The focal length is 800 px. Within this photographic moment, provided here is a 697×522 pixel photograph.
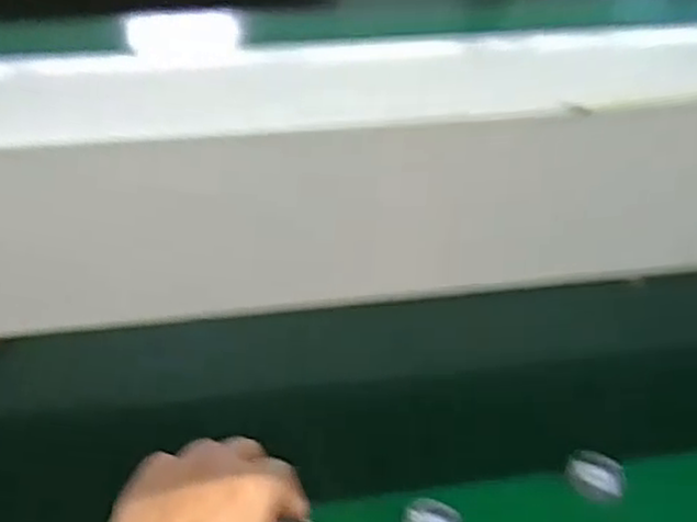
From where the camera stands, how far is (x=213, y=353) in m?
1.004

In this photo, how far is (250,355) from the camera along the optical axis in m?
1.010

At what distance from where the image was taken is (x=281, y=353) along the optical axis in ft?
3.320

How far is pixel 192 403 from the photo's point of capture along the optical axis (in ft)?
3.285

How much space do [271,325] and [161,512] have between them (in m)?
0.653

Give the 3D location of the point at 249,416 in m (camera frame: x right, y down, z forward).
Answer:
(-0.126, 0.200, 1.014)

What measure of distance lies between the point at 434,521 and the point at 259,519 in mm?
126

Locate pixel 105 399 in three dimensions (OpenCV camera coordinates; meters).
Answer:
(-0.302, 0.174, 0.965)

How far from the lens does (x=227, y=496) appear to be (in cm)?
35.9

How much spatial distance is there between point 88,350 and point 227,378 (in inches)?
7.08

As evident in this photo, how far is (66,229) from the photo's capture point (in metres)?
0.896

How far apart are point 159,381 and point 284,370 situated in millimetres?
160

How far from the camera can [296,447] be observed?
3.336 ft

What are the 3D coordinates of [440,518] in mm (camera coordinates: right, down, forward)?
(51, 146, 458)

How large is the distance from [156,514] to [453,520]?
180mm

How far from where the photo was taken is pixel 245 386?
3.316 feet

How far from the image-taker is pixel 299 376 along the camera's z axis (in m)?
1.015

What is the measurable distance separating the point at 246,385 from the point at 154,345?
5.05 inches
